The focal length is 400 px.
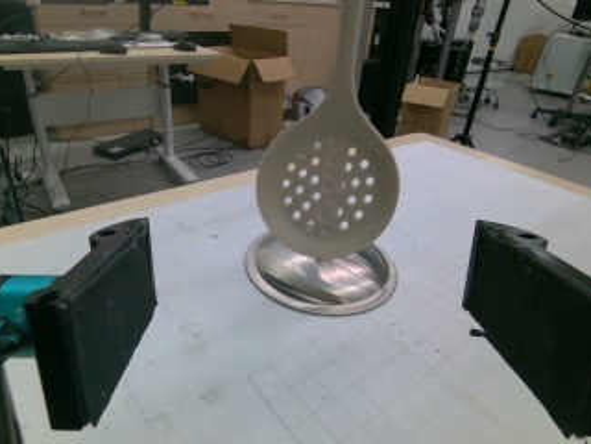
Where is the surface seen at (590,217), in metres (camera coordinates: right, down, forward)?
(0.398, -0.006, 0.567)

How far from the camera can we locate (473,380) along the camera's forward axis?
29.8 cm

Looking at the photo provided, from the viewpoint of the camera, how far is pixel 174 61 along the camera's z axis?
1507mm

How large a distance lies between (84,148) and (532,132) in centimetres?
342.8

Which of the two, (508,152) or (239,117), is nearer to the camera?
(239,117)

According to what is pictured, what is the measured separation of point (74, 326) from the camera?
0.062 m

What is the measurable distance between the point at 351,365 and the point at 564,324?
24.1 cm

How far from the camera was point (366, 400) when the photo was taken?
0.272 m

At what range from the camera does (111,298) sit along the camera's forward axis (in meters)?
0.074

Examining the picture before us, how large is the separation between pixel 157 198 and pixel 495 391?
1.404 feet

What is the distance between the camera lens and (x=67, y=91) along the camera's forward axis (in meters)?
1.840

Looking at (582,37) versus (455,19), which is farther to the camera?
(582,37)

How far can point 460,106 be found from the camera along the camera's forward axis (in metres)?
3.752

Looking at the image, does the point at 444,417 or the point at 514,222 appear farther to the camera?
the point at 514,222

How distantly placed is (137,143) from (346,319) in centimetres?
219.6

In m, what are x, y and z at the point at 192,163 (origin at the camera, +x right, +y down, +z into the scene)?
(-0.571, -0.324, 2.187)

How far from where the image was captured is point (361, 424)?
0.839 ft

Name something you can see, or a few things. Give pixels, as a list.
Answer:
- beige slotted spoon (329, 185)
